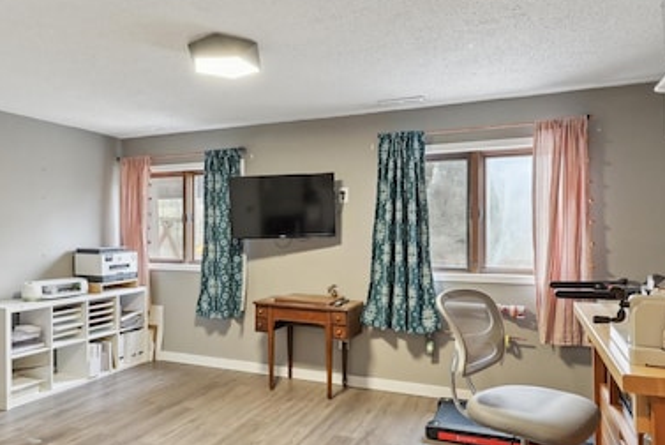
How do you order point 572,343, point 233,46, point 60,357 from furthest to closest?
point 60,357
point 572,343
point 233,46

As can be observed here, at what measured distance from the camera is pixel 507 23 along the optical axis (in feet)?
7.93

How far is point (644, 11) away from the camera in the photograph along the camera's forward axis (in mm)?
2318

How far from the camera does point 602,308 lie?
238 centimetres

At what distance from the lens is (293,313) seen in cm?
392

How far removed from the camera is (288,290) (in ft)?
14.4

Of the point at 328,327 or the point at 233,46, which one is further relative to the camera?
the point at 328,327

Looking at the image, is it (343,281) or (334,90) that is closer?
(334,90)

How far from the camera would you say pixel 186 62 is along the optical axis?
113 inches

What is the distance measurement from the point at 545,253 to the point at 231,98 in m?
2.58

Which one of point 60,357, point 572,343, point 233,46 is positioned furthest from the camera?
point 60,357

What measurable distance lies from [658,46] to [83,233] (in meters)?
4.80

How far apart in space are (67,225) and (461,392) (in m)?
3.85

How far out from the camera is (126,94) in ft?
11.4

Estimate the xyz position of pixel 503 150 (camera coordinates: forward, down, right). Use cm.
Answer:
(382, -55, 131)

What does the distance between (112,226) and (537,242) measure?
13.6 feet

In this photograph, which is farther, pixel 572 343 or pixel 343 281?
pixel 343 281

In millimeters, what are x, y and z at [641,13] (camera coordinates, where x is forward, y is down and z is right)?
(2337, -961, 1418)

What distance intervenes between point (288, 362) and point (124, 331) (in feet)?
5.45

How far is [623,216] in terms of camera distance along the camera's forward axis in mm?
3504

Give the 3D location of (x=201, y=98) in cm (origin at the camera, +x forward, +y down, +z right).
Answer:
(362, -94, -100)

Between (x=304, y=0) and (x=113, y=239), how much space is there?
3.89 meters

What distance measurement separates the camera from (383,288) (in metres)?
3.93
